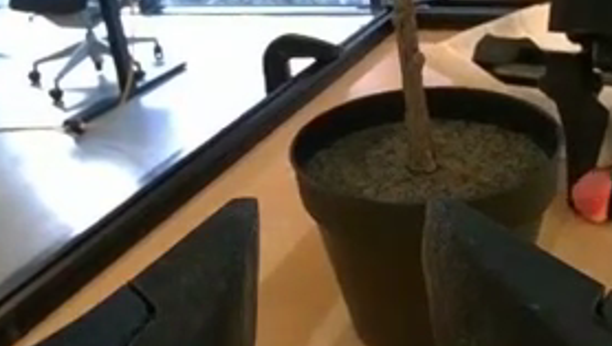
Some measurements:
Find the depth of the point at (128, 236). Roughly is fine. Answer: around 0.47 m
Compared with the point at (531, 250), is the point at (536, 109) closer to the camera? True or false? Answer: false
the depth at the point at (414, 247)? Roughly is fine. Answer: around 0.29 m
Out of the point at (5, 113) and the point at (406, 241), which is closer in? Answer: the point at (406, 241)
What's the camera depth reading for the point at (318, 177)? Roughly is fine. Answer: around 0.33 m
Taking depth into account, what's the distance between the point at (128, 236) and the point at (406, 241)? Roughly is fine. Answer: around 0.24 m
